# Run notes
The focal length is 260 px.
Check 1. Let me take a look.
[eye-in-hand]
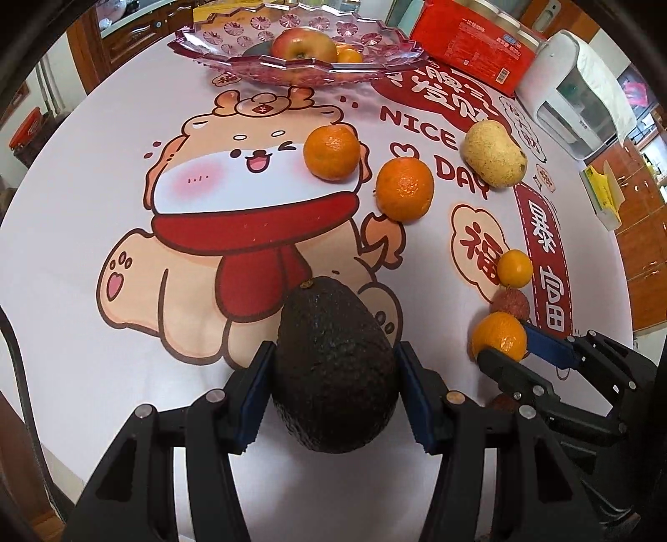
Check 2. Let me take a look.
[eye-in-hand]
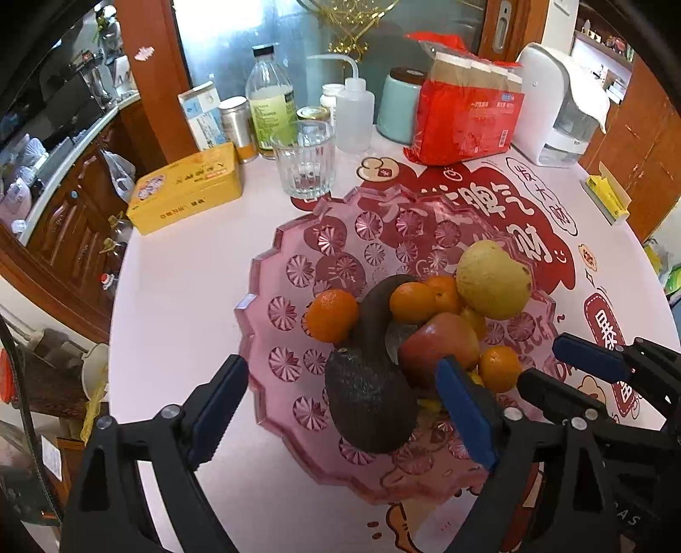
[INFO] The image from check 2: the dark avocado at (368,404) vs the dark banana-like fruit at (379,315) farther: the dark banana-like fruit
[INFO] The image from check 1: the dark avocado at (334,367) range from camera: 3.5 inches
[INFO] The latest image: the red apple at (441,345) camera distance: 7.1 inches
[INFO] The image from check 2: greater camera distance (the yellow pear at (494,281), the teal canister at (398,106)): the teal canister
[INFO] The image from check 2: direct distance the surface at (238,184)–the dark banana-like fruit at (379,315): 10.6 inches
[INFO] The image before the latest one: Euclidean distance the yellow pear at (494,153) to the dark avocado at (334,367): 9.0 inches
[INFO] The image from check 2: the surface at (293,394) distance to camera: 7.0 inches
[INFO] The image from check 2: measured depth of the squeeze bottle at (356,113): 13.5 inches
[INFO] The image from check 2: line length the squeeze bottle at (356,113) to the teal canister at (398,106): 3.3 inches
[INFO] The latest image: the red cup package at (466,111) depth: 11.7 inches
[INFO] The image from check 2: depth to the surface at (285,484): 7.1 inches
